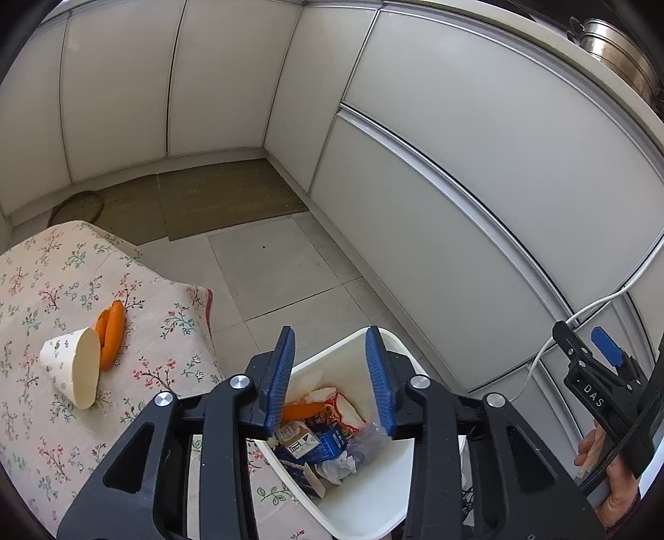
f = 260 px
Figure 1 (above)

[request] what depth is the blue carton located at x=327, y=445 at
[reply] 0.367m
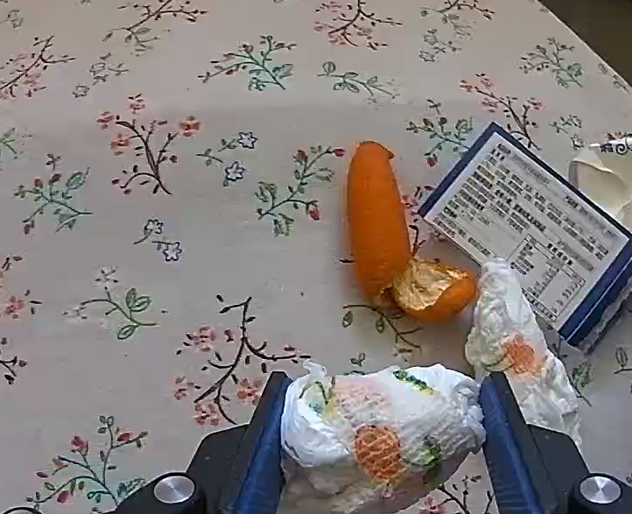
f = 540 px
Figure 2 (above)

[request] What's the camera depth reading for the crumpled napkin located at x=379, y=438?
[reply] 0.101m
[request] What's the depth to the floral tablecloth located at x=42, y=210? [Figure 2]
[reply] 0.236m
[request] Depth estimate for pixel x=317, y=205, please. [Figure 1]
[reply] 0.787m
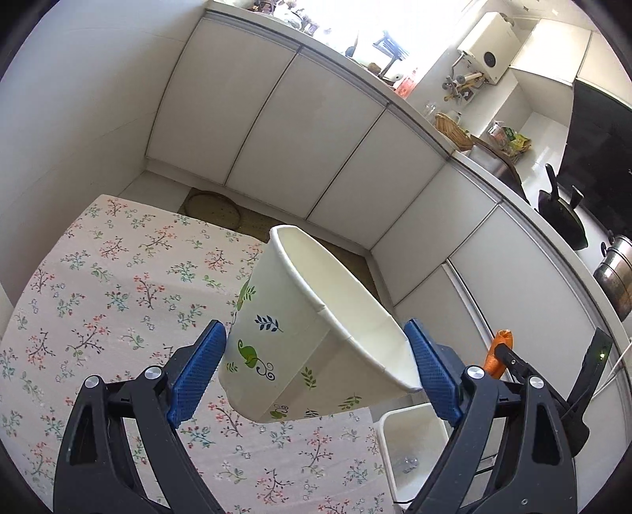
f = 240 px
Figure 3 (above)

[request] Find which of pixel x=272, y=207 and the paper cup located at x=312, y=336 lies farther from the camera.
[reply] Pixel x=272, y=207
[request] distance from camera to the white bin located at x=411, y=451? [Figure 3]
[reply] 0.448m
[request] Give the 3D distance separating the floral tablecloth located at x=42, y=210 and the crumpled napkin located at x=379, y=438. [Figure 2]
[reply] 0.205m
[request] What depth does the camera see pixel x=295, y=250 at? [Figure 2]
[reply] 0.243m
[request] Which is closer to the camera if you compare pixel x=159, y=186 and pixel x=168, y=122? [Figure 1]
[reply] Pixel x=168, y=122
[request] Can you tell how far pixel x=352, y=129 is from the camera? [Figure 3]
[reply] 0.849m
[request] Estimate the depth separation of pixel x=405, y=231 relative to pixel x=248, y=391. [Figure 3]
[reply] 1.005m
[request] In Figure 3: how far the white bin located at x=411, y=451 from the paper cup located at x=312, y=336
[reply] 0.653m
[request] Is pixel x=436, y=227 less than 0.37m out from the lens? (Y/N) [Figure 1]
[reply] N
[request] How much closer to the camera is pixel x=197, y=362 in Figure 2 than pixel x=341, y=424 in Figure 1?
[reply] 0.187m
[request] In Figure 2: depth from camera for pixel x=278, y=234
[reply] 0.246m
